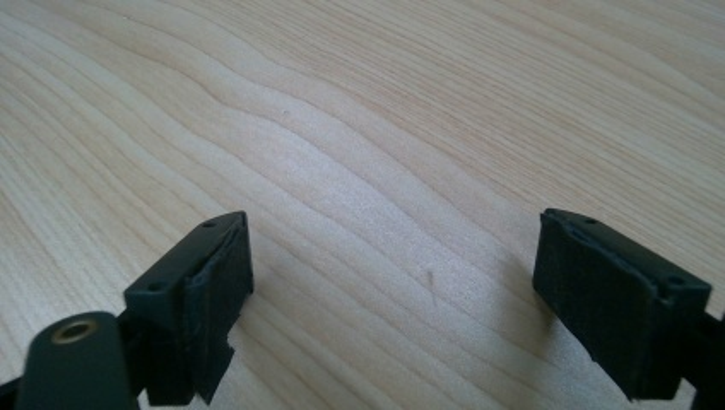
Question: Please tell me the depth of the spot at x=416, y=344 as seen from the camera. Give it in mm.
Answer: 96 millimeters from the camera.

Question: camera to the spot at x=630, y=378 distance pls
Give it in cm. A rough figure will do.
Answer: That's 6 centimeters.

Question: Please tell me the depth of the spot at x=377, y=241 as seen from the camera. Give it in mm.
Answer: Approximately 110 millimeters.

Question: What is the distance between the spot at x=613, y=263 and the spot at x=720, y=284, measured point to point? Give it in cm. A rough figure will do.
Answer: They're about 7 centimeters apart.

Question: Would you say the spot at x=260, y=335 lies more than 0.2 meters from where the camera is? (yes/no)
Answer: no

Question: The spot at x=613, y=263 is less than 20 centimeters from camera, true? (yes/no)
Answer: yes

